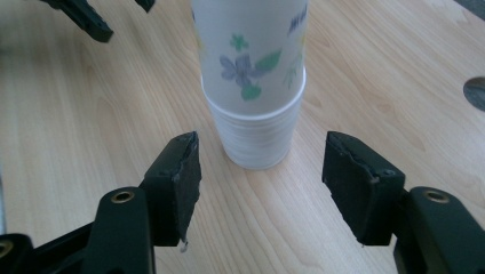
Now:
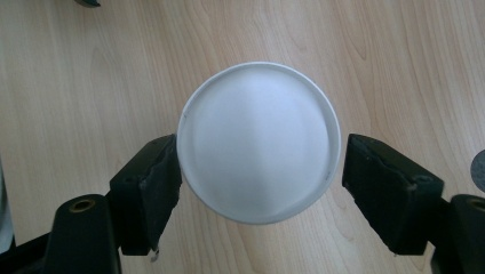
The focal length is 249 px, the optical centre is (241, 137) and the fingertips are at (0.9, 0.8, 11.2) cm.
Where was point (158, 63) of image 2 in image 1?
[156, 94]
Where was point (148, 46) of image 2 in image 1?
[145, 84]
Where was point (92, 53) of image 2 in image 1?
[97, 102]
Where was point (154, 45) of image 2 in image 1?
[151, 81]
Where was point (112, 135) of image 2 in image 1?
[121, 162]
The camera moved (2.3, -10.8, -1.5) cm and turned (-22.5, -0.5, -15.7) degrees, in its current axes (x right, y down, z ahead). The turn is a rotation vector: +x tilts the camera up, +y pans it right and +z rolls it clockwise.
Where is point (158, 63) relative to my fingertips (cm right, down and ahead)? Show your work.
Same point in image 1: (156, 94)
Lens distortion: small
Corrected for the turn = (156, 94) rotated by (22.5, 0.5, 15.7) degrees = (175, -46)
Parallax in y = -46 − 63 = -109 px
Pixels from centre = -46 − 137 = -183 px
Depth = (focal length × move down − pixels from centre × move ahead) / parallax = (249 × (-10.8) − (-183) × (-1.5)) / (-109) = (-2689.2 − 274.5) / (-109) = -2963.7 / (-109) = 27.2 cm
Right of the camera = (x − centre x) × depth / focal length = (158 − 241) × 27.2 / 249 = -9.1 cm
Down from the camera = (y − centre y) × depth / focal length = (63 − 137) × 27.2 / 249 = -8.1 cm
Offset = (right, down, depth) − fingertips = (-9.1, -8.1, 27.2) − (0.9, 0.8, 11.2) = (-10.0, -8.9, 16.0) cm
Would the fingertips close on that exact spot? no
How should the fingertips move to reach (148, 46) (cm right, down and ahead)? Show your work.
Same point in image 1: (145, 84)
Lens distortion: small
Corrected for the turn = (145, 84) rotated by (22.5, 0.5, 15.7) degrees = (164, -64)
Parallax in y = -64 − 46 = -110 px
Pixels from centre = -64 − 137 = -201 px
Depth = (focal length × move down − pixels from centre × move ahead) / parallax = (249 × (-10.8) − (-201) × (-1.5)) / (-110) = (-2689.2 − 301.5) / (-110) = -2990.7 / (-110) = 27.2 cm
Right of the camera ≈ -10.2 cm
Down from the camera ≈ -10.1 cm
Offset = (right, down, depth) − fingertips = (-10.2, -10.1, 27.2) − (0.9, 0.8, 11.2) = (-11.1, -10.9, 16.0) cm
Would the fingertips close on that exact spot? no
